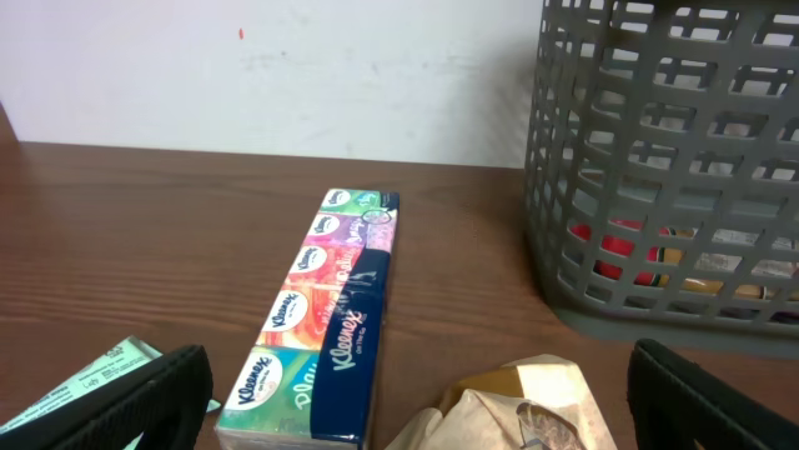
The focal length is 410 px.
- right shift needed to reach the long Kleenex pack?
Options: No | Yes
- No
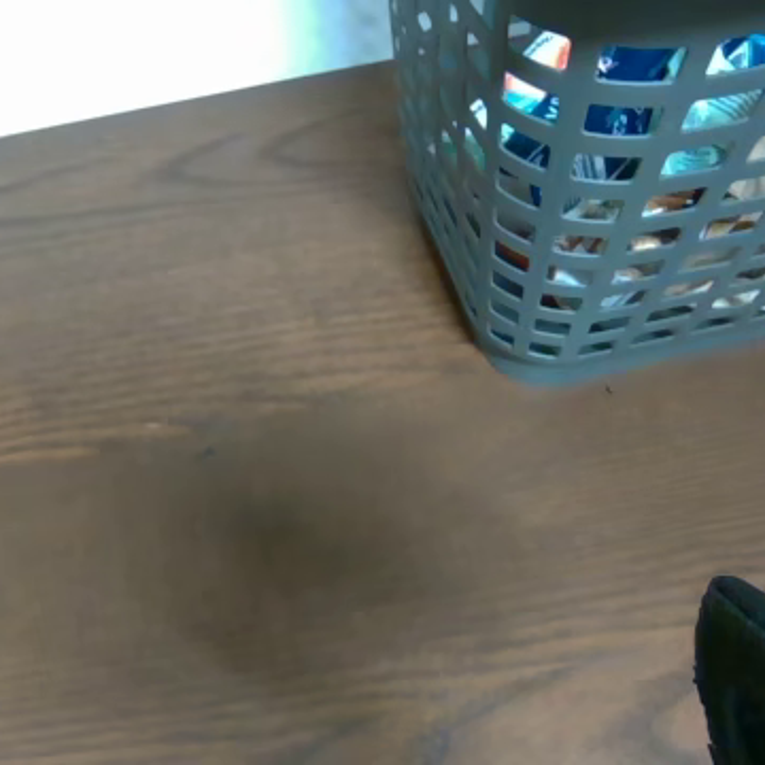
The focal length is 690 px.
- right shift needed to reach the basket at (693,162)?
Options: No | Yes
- Yes
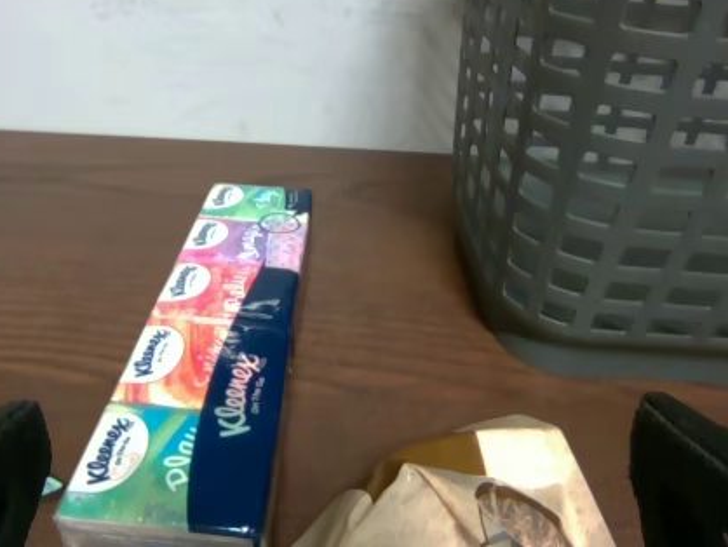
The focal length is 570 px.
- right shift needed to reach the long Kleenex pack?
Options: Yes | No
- No
